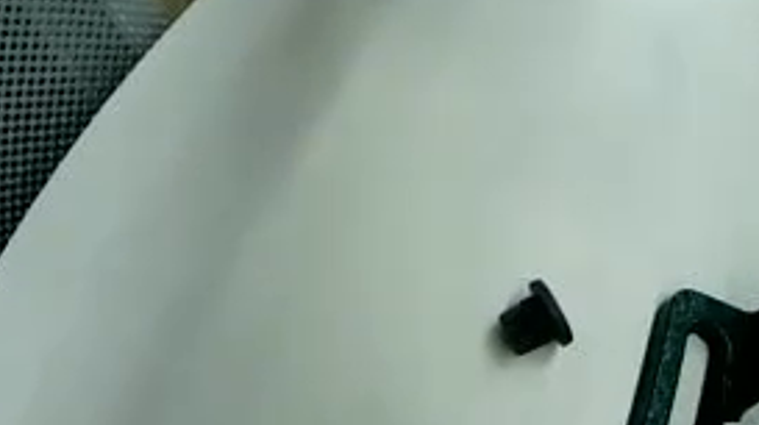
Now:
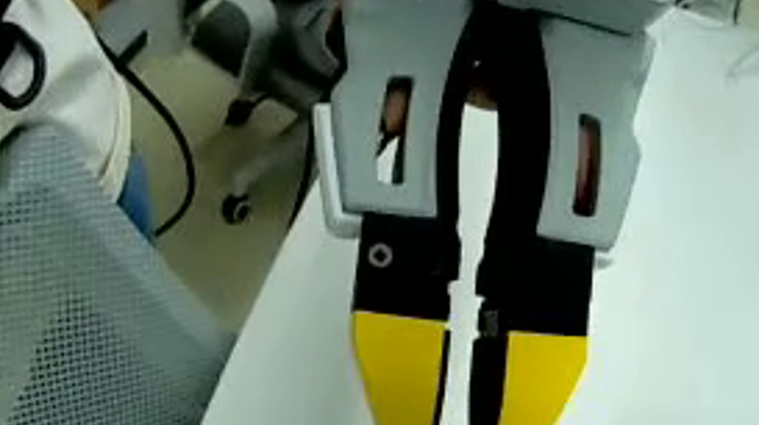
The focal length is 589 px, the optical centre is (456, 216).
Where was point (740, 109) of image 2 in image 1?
out of view
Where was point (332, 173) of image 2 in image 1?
moved
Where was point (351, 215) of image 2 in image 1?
moved
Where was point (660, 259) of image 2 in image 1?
out of view
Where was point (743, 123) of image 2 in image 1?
out of view
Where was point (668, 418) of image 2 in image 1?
out of view
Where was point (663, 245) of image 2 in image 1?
out of view
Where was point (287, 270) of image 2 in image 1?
out of view
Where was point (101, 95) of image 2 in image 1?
out of view
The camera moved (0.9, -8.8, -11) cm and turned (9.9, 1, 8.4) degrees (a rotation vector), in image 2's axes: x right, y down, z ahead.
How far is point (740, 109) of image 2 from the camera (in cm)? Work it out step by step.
Match in image 1: out of view, so can't triangulate
Depth ≈ 48.7 cm
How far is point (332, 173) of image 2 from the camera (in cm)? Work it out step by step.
Match in image 1: it moved, so can't triangulate
Depth ≈ 13.4 cm
